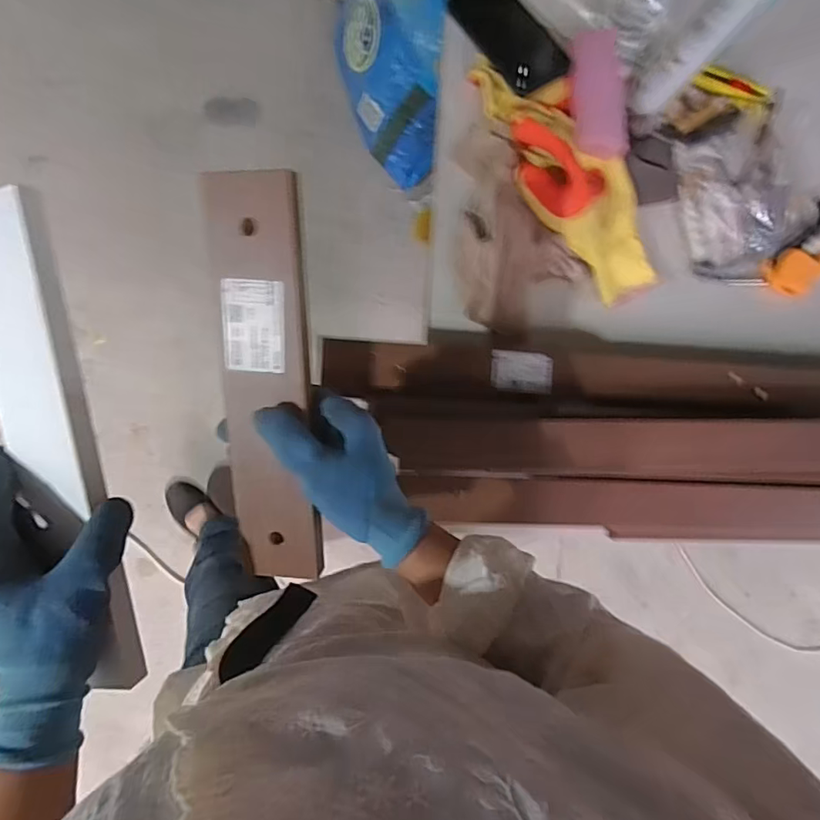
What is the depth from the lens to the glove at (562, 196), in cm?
58.0
